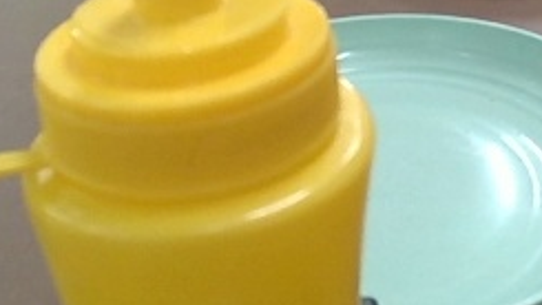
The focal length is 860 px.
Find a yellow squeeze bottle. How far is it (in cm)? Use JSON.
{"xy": [197, 184], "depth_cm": 8.6}
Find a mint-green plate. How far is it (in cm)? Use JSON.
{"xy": [518, 153], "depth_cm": 32.2}
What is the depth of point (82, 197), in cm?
8.7
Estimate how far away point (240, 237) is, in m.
0.086
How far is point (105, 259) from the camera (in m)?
0.087
